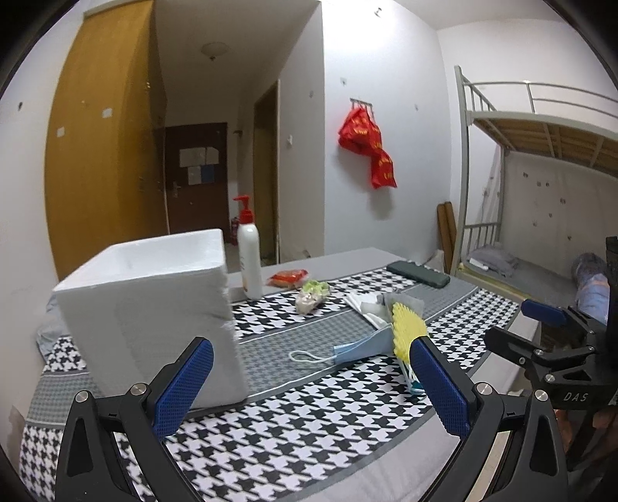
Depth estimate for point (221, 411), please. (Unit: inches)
8.4 in.
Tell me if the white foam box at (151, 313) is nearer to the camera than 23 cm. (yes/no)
yes
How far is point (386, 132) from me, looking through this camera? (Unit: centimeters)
It's 155.4 cm away.
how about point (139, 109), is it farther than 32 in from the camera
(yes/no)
yes
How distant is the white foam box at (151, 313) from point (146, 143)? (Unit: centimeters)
They're about 237.8 cm apart.
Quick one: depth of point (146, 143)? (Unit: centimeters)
Around 162.1 cm.
